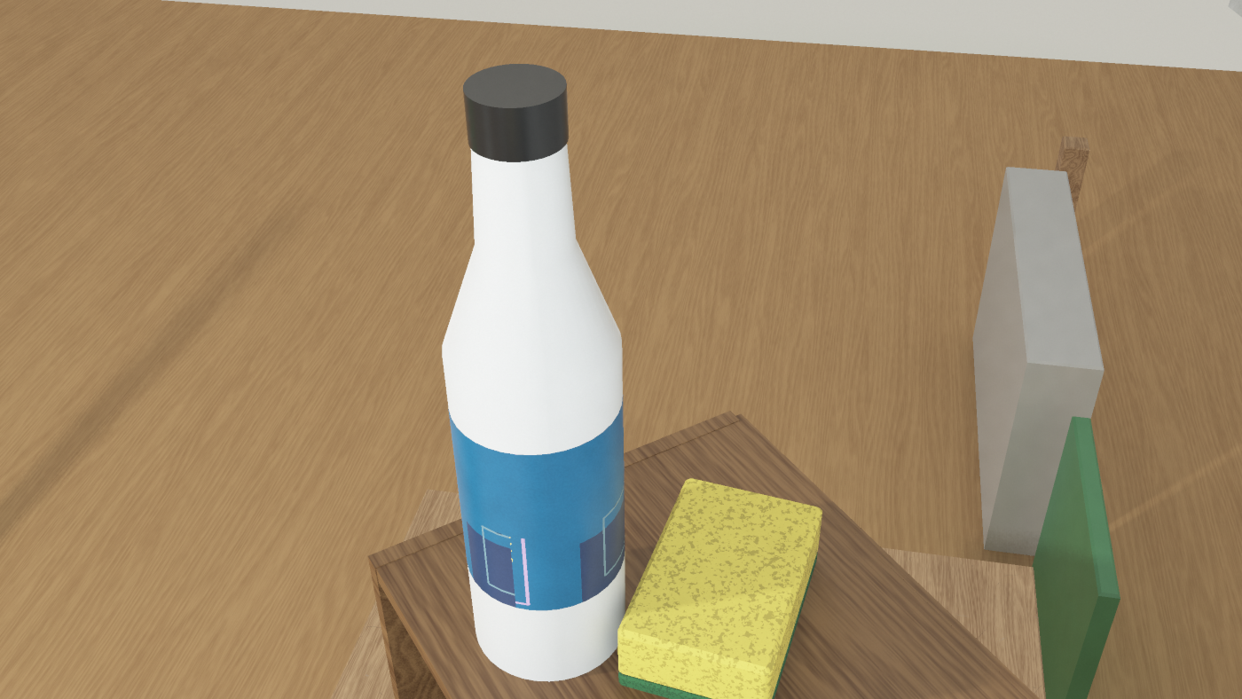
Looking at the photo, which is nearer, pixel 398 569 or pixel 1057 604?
pixel 398 569

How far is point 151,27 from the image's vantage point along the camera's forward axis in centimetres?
456.6

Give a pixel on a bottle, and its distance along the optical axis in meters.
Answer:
[535,395], 0.392 meters

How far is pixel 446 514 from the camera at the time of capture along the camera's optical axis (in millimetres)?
1422

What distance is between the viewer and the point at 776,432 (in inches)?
106.91

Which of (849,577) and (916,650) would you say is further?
(849,577)

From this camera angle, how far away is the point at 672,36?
444.8 cm

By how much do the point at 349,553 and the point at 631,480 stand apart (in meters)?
1.978

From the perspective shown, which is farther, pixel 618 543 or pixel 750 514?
pixel 750 514

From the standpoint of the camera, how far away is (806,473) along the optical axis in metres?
2.610

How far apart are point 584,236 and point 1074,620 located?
180.2 cm

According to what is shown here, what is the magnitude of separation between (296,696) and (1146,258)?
7.781ft

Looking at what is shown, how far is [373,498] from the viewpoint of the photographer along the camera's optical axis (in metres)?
2.562

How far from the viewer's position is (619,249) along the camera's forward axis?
3.317m

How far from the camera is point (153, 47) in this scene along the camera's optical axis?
14.513 ft

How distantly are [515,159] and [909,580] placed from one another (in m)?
0.263

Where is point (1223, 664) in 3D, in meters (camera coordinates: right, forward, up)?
(1.063, 2.200, -0.556)

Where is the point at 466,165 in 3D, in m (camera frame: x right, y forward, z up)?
(-0.459, 3.700, 0.546)
